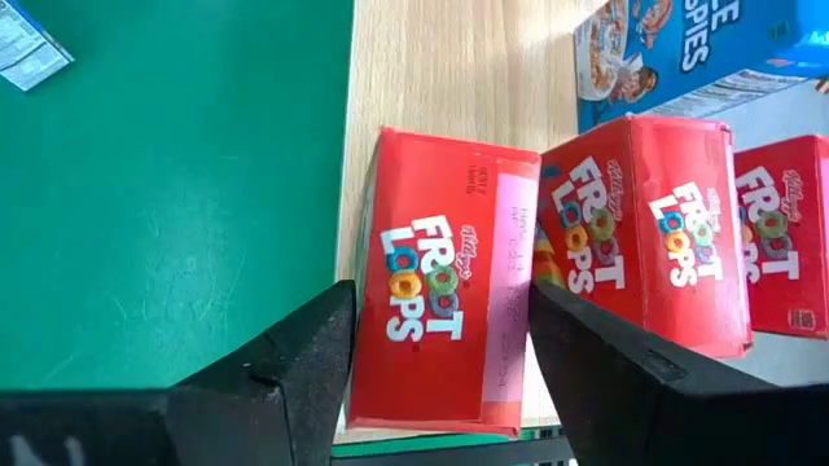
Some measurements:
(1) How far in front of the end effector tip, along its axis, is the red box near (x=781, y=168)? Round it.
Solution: 2in
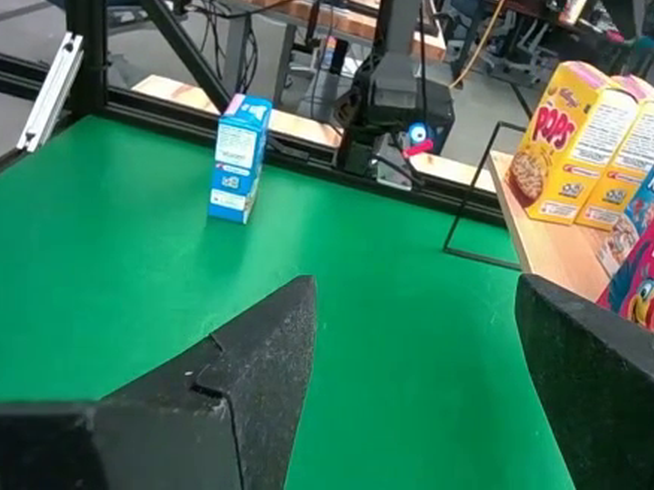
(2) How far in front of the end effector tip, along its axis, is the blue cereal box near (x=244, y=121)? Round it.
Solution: 15in
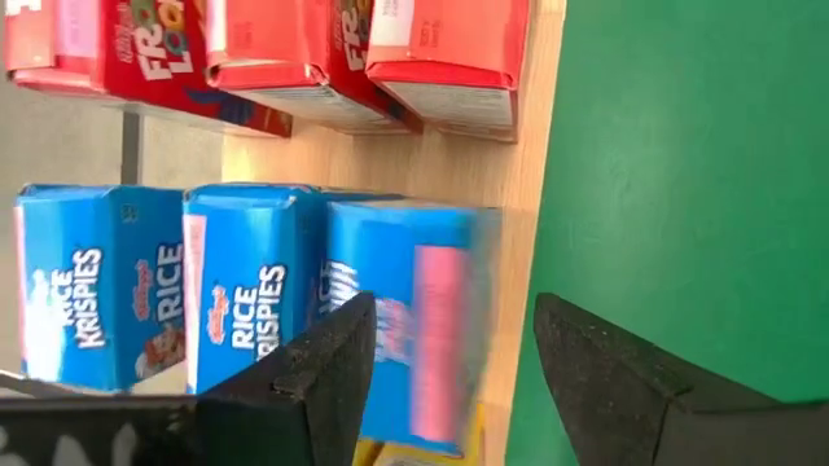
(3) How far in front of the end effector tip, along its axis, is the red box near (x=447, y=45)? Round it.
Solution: 1in
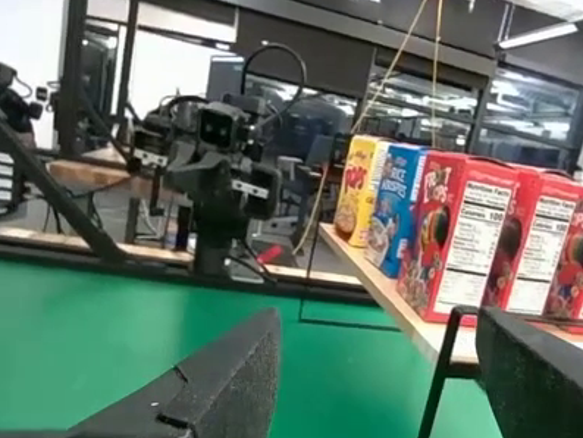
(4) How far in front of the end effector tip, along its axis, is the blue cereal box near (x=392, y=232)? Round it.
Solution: 14in
